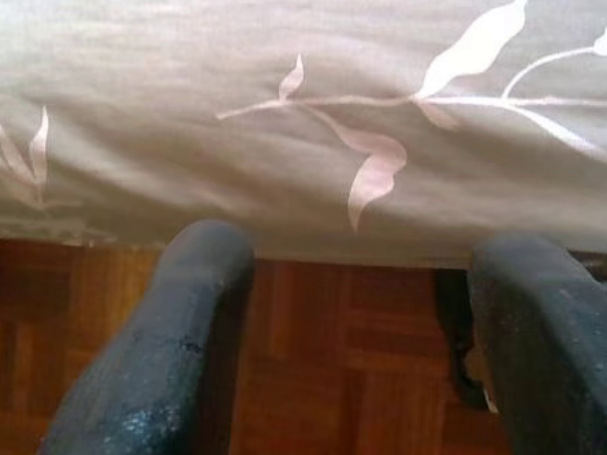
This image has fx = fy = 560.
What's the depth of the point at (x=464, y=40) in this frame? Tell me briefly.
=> About 9.6 inches.
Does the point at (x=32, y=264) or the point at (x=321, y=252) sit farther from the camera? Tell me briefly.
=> Probably the point at (x=32, y=264).
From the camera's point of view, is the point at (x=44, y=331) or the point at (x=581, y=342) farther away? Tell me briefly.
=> The point at (x=44, y=331), it's more distant.
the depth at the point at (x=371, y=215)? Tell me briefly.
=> Looks like 11.0 inches.
